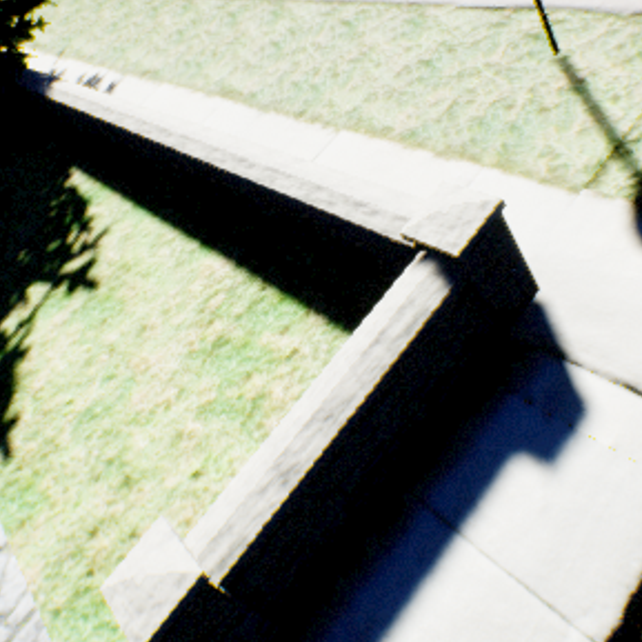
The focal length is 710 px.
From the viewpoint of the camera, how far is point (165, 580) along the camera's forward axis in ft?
12.1

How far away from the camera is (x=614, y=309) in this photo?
437 centimetres

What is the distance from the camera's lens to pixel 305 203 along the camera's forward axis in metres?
5.28

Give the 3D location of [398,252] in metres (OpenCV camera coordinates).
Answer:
(0.52, -0.50, 4.83)

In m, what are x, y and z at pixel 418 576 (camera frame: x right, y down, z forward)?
(0.50, 1.28, 4.09)

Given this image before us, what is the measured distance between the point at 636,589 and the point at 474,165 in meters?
3.18

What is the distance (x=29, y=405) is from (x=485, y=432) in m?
4.41

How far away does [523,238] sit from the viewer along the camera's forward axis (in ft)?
16.4

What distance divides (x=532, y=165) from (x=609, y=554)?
9.10 feet

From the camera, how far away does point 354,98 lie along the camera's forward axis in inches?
276

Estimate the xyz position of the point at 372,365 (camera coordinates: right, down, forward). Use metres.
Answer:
(0.27, 0.20, 4.07)

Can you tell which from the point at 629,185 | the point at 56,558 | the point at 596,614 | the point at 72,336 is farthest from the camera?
the point at 72,336

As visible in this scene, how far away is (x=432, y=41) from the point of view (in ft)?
22.8

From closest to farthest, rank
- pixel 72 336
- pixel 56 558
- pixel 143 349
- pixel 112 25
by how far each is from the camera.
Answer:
pixel 56 558, pixel 143 349, pixel 72 336, pixel 112 25

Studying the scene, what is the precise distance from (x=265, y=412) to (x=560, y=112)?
10.6ft

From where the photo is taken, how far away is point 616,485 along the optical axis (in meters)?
3.87

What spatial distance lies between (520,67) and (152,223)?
4.13 metres

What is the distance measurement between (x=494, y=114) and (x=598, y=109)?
0.85 m

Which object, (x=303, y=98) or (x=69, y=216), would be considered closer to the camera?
(x=303, y=98)

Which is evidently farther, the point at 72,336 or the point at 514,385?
the point at 72,336

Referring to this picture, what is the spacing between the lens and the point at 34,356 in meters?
7.24

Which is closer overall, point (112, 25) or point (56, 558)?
point (56, 558)

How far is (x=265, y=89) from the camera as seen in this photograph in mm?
8010
